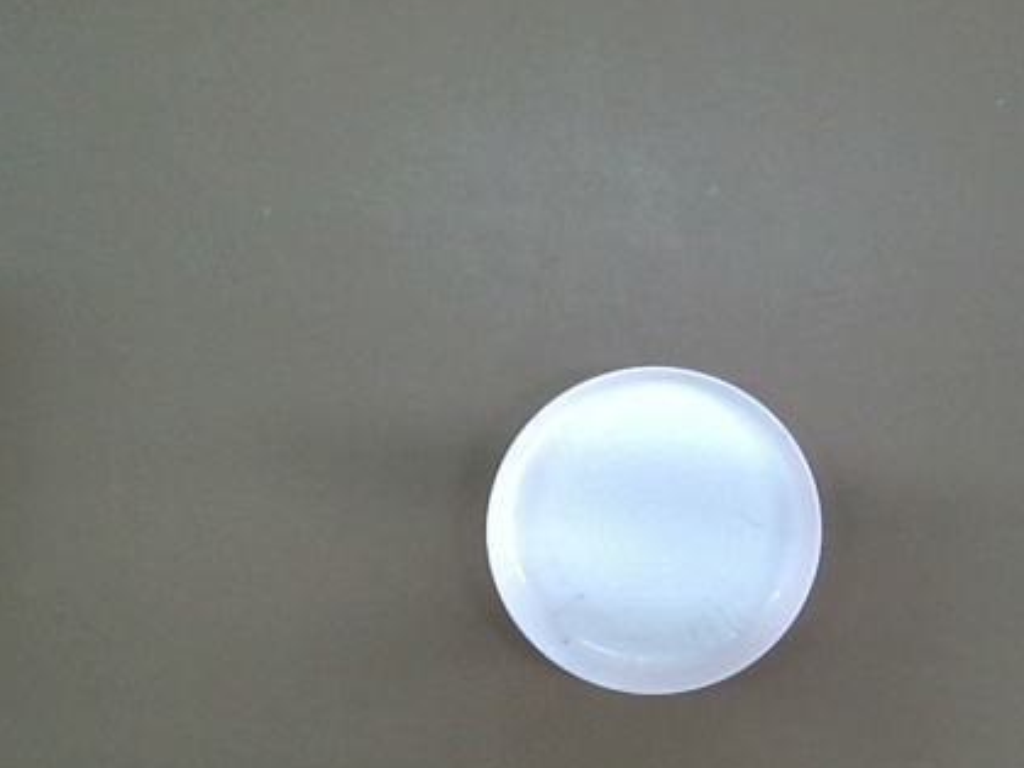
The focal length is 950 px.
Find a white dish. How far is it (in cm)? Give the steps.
Position in the image: (656, 509)
Edge pixels: (487, 530), (819, 530)
Size in pixels = 819 − 487 = 332 px
Real size ≈ 18.5 cm
Depth = focal length × real size / size in pixels = 950 × 18.5 / 332 = 52.9 cm
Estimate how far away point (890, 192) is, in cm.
50.8
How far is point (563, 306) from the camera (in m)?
0.52
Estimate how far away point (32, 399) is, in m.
0.52
